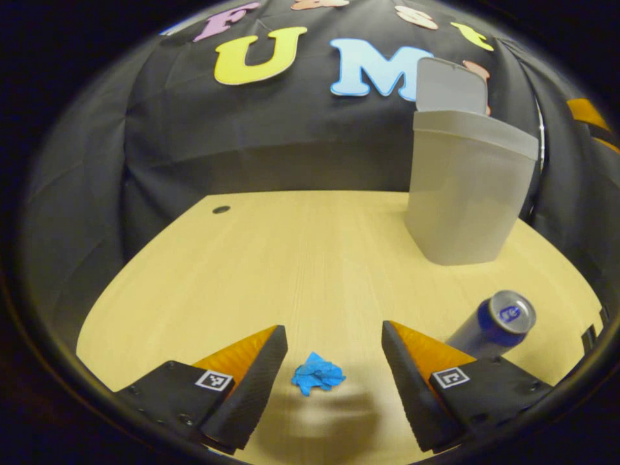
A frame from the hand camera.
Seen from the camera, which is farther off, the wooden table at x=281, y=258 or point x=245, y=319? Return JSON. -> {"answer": "wooden table at x=281, y=258"}
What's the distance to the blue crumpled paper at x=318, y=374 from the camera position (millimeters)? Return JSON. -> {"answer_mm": 158}
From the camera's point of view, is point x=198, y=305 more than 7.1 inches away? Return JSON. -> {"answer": true}
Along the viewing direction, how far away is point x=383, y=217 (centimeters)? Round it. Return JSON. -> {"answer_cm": 50}
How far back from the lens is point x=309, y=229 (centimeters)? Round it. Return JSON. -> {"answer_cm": 46}
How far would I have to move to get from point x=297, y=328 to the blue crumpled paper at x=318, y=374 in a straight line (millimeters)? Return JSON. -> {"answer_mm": 84}
